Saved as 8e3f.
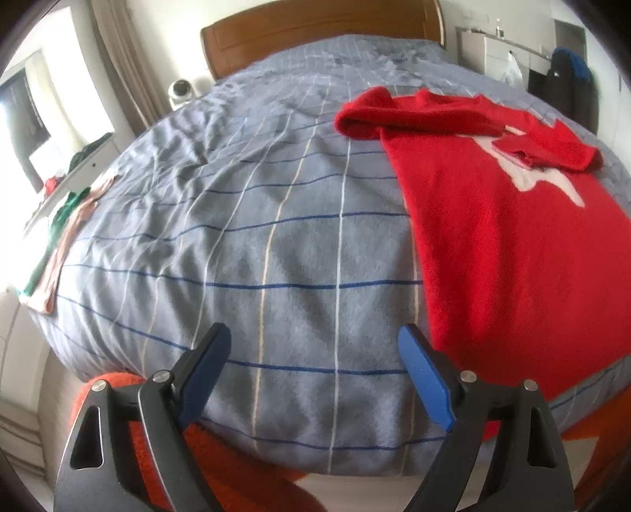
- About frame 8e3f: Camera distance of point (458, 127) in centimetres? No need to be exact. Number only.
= 23
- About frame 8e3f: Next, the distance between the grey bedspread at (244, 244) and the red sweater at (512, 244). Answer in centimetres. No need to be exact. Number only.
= 20
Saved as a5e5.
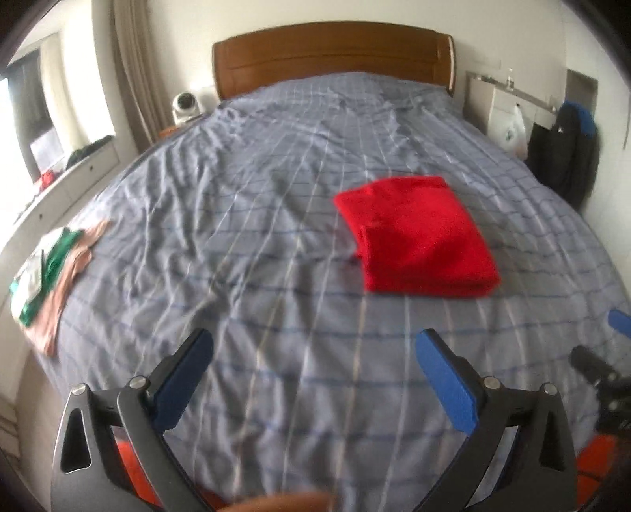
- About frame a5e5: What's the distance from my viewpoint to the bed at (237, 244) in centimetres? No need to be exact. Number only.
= 35
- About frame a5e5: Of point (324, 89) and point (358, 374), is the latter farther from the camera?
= no
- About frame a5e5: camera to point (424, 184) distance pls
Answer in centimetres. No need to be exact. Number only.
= 39
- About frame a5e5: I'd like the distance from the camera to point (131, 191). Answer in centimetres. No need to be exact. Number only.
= 53
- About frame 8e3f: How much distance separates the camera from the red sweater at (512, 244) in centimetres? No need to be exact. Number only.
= 13
